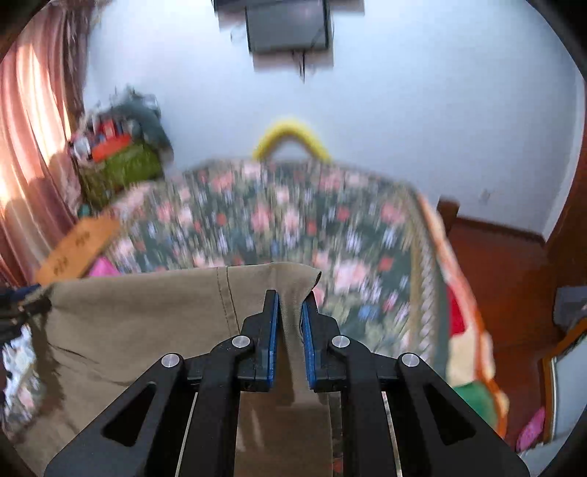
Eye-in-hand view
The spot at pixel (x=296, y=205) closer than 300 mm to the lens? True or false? false
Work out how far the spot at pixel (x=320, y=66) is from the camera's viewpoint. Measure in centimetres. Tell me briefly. The distance between the lens and the spot at pixel (x=320, y=66) is 88.1 cm.
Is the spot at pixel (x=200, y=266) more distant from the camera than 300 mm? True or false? true
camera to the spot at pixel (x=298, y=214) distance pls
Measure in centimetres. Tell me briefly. The spot at pixel (x=298, y=214) sits 45.8 cm from the camera.
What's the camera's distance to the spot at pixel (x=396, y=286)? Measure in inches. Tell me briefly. The spot at pixel (x=396, y=286) has a depth from the camera of 11.7 in.
